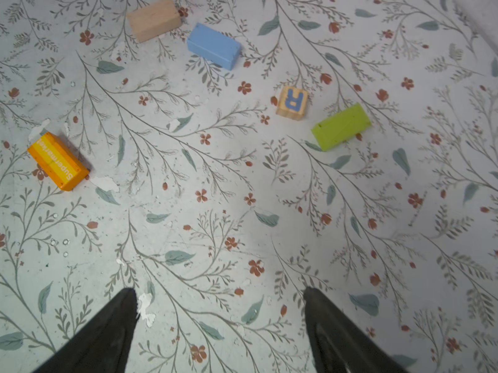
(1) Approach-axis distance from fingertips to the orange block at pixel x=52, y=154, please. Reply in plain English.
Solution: 149 mm forward.
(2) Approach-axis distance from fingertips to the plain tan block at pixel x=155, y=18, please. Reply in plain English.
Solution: 251 mm forward.
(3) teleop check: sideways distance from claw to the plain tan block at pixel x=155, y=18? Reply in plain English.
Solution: Approximately 76 mm to the left.
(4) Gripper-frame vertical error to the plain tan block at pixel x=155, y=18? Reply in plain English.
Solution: Shift 140 mm up.
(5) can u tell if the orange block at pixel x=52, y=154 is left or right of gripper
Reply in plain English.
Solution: Should be left.
